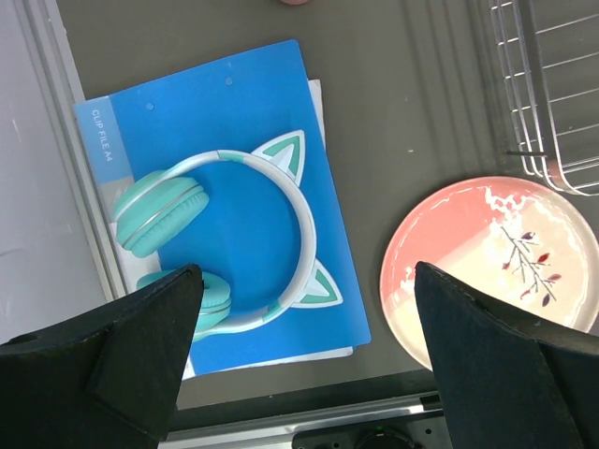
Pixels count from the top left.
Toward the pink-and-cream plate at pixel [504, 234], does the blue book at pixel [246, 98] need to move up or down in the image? down
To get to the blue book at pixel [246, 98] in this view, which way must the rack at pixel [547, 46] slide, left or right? left
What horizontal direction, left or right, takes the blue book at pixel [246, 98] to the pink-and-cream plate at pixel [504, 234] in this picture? right
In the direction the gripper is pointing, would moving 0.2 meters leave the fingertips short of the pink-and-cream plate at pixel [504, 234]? no
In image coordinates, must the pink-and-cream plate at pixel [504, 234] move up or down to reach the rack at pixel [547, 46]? up
